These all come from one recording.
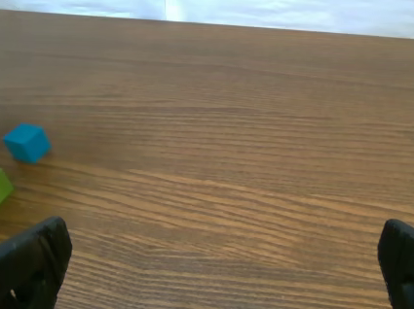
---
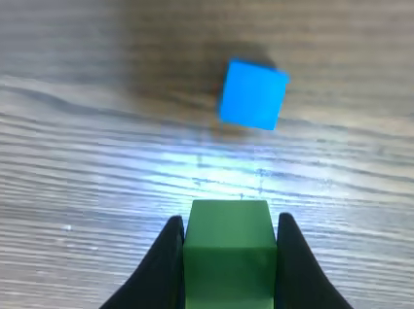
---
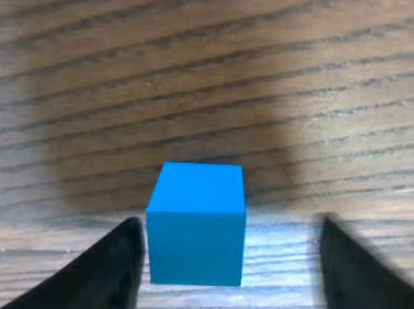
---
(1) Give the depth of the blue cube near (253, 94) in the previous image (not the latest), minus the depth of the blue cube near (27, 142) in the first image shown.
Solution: -0.163 m
